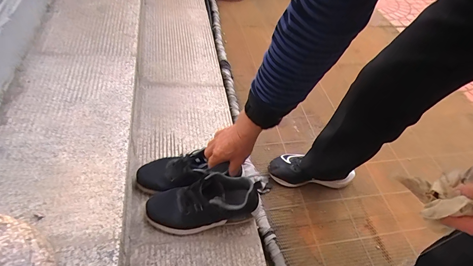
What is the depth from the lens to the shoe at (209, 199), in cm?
69.2
